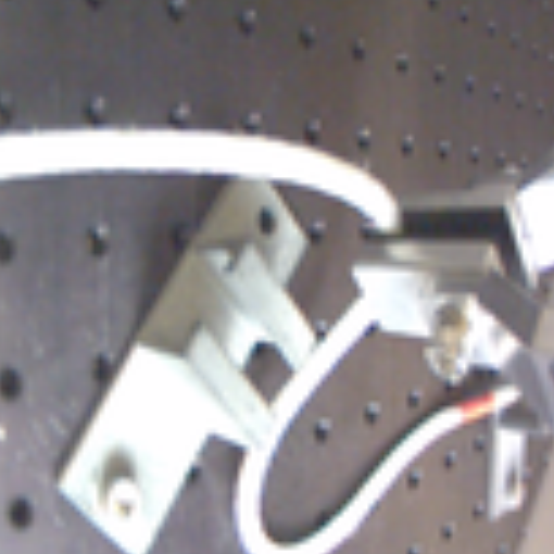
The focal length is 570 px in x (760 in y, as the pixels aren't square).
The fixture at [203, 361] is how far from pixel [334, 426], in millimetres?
79 mm
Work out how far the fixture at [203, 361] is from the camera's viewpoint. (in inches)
5.1 in
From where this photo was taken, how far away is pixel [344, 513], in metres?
0.193 m
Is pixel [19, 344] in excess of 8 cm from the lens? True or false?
true
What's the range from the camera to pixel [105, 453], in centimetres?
14.0 cm
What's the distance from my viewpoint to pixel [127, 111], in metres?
0.146 m
